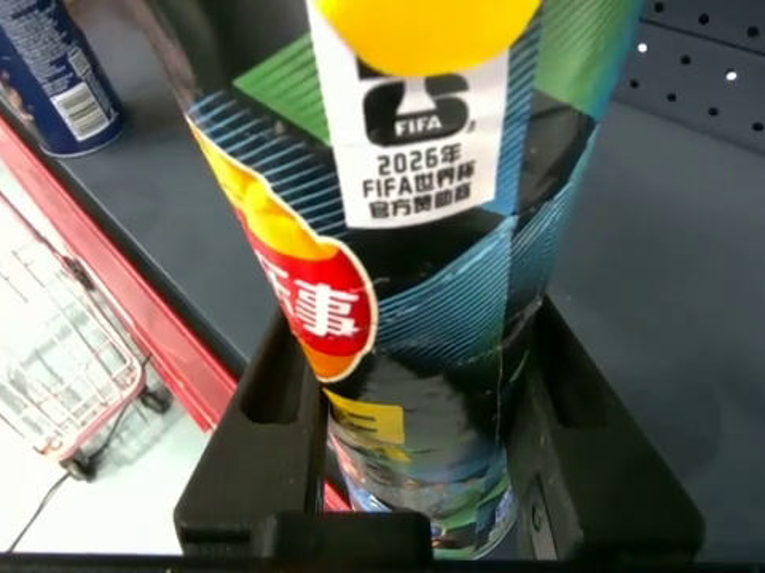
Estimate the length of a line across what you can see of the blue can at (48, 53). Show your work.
True size ≈ 6.1 cm
Edge pixels: (1, 88), (80, 31)
Size in pixels = √((80 − 1)² + (88 − 31)²) = 97 px
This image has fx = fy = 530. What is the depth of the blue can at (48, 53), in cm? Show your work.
Depth = focal length × true size ÷ size in pixels = 530 × 6.1 ÷ 97 = 33.3 cm
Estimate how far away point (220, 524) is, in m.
0.07
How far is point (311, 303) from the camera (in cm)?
6.7
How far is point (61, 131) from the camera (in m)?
0.35
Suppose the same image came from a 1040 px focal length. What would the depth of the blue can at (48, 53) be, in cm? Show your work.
Depth = focal length × true size ÷ size in pixels = 1040 × 6.1 ÷ 97 = 65.4 cm
